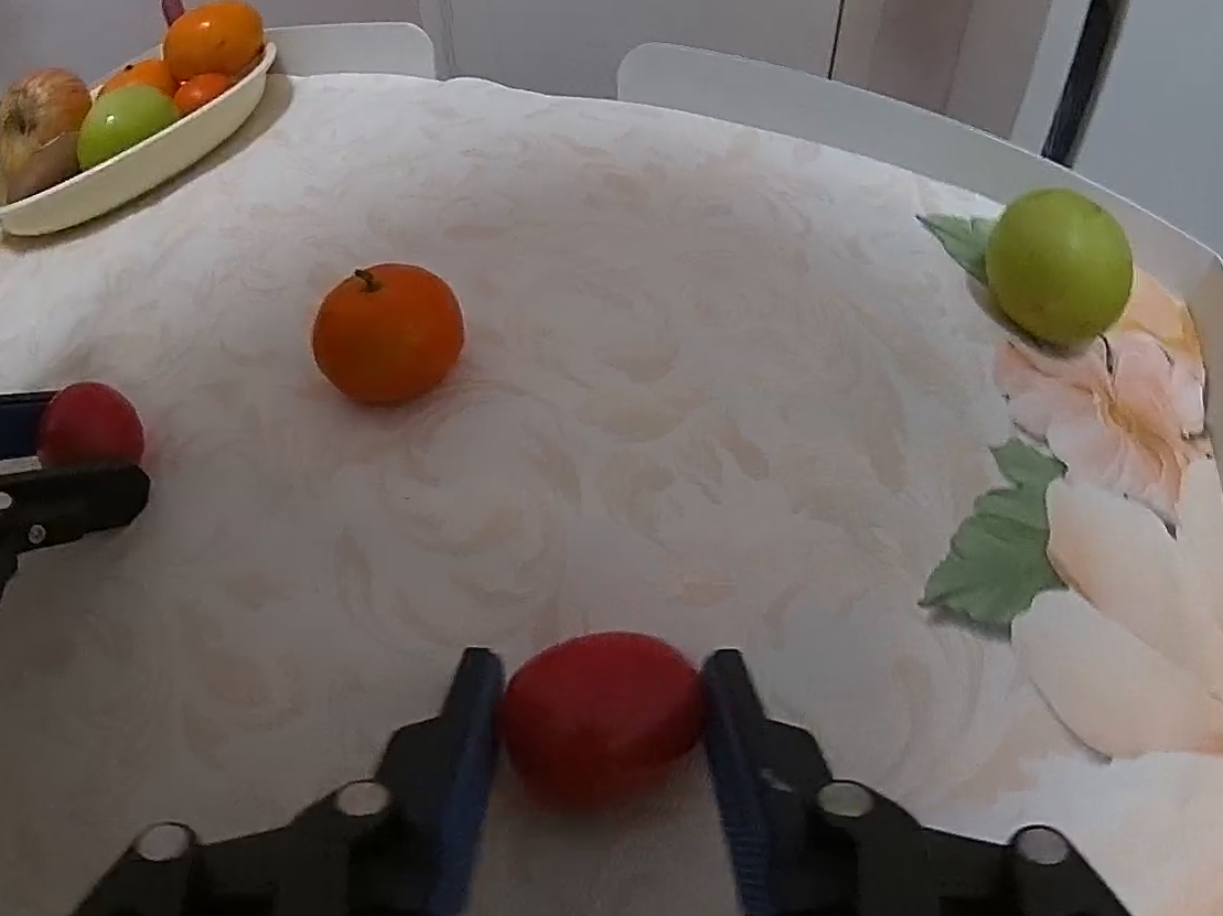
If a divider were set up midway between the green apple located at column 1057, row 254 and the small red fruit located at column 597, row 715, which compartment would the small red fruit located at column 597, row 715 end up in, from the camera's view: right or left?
left
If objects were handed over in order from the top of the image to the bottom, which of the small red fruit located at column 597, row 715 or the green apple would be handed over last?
the small red fruit
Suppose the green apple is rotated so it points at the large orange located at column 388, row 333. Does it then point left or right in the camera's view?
left
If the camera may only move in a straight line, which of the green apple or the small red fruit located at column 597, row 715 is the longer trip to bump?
the green apple
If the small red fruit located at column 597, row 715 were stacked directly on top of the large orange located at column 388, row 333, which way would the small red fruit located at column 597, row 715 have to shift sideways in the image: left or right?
left
